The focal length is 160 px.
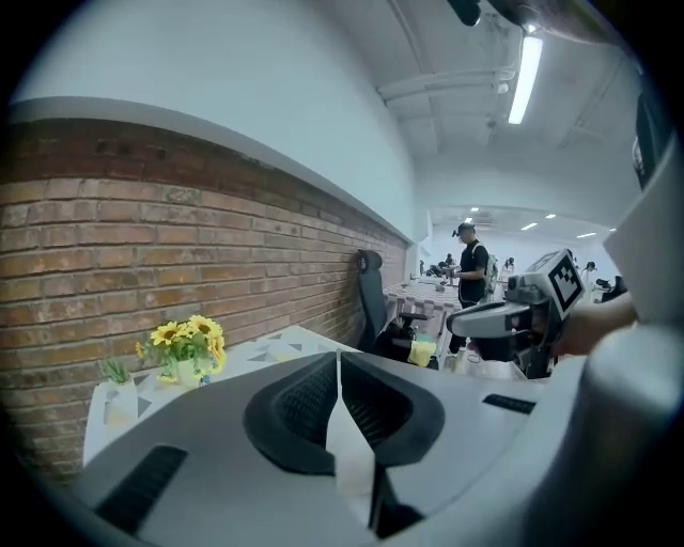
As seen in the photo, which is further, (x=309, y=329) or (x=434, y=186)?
(x=434, y=186)

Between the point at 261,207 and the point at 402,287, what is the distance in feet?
5.48

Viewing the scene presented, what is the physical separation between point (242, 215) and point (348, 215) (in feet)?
2.39

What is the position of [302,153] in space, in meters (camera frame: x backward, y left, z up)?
(-0.500, 0.128, 0.446)

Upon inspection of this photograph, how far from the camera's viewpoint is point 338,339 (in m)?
1.10

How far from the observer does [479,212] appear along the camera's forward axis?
3.87 meters

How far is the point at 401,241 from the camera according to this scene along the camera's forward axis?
2419mm

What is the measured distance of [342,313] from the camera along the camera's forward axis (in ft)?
3.64

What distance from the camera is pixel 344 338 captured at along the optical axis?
3.877 ft

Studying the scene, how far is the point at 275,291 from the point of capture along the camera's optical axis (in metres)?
0.64

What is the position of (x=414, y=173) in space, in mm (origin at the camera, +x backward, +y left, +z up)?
(-2419, -1348, 1795)

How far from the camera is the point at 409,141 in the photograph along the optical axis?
208.0 centimetres

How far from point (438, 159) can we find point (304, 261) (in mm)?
3148

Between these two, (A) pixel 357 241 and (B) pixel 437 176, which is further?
(B) pixel 437 176

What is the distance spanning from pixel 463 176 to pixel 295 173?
2.98 m

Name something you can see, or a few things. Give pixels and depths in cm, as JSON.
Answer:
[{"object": "person", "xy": [470, 277], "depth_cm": 142.8}]

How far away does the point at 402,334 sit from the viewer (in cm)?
102.9

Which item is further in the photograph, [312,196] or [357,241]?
[357,241]
